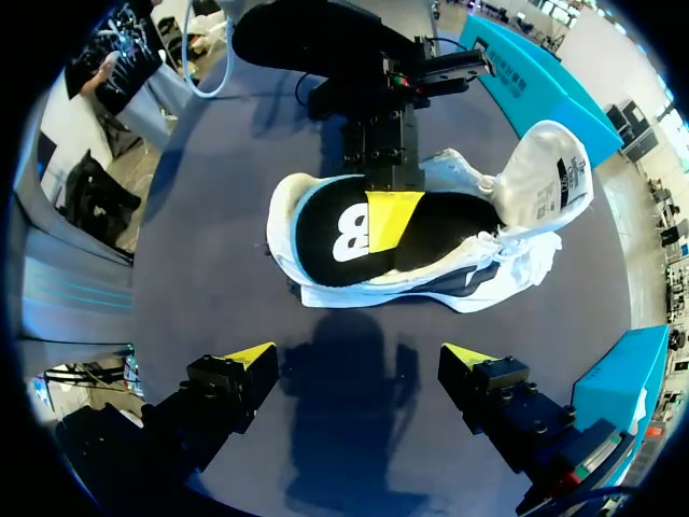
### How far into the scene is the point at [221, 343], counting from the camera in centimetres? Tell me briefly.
Somewhere near 19.8 centimetres.

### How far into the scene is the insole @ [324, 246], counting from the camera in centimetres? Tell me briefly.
Somewhere near 10.5 centimetres.

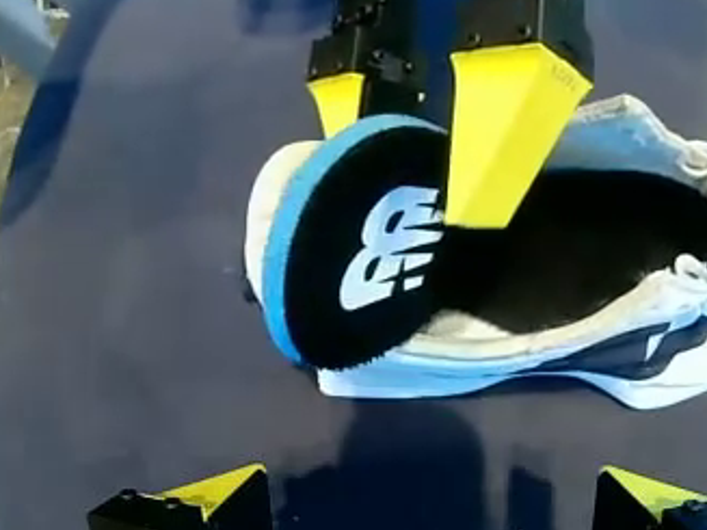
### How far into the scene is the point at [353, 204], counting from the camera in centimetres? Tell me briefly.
Somewhere near 8.7 centimetres.

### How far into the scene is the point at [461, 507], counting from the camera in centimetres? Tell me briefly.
Somewhere near 18.7 centimetres.

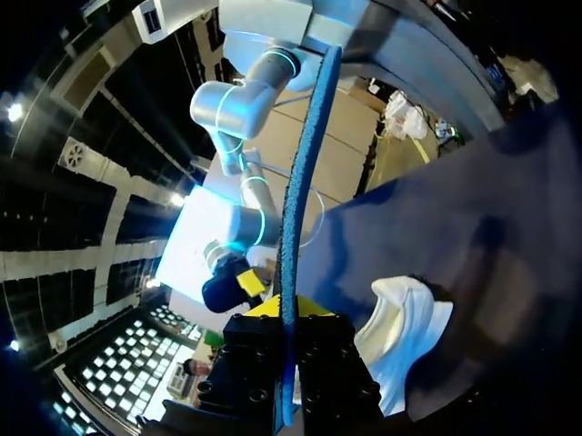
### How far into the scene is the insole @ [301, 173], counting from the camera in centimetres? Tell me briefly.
Somewhere near 7.5 centimetres.

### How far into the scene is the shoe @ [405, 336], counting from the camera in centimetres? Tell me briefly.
Somewhere near 16.3 centimetres.

